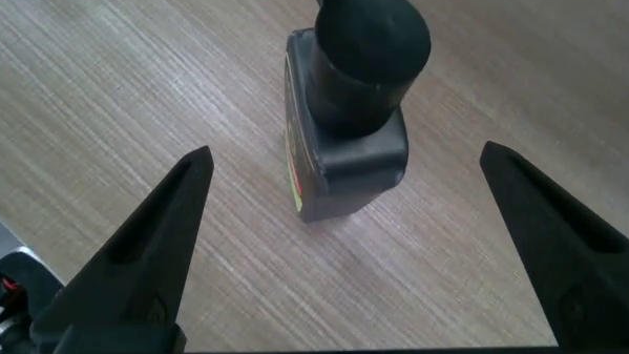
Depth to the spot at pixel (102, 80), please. About 220 mm
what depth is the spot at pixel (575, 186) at About 240 mm
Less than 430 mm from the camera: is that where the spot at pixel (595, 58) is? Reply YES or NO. YES
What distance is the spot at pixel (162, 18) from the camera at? About 236 mm
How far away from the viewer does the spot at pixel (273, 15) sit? About 247 mm
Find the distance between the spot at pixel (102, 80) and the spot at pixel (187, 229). About 176 mm
